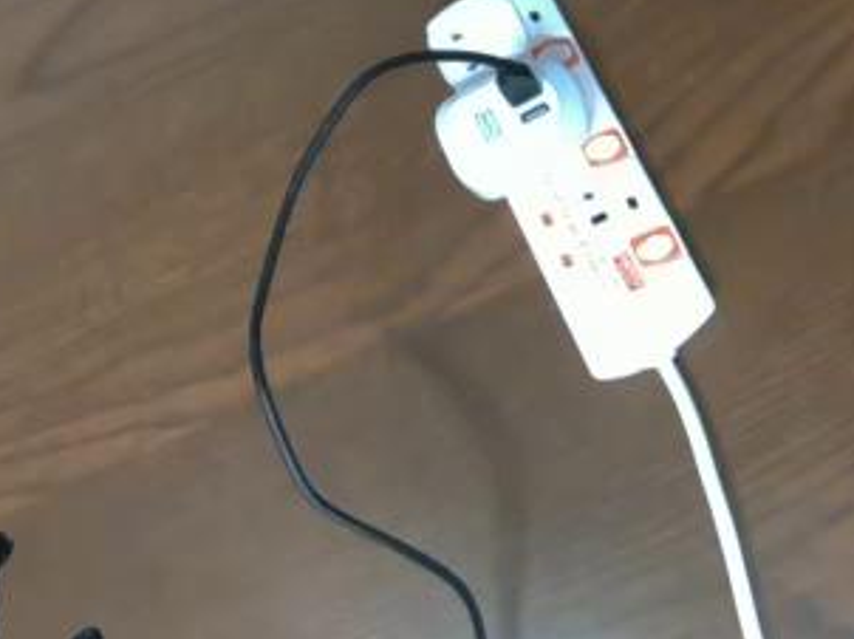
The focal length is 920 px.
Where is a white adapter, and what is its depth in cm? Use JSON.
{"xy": [538, 145], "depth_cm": 42.6}
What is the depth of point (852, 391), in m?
0.417
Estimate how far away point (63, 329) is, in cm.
53.1
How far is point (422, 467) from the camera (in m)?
0.461
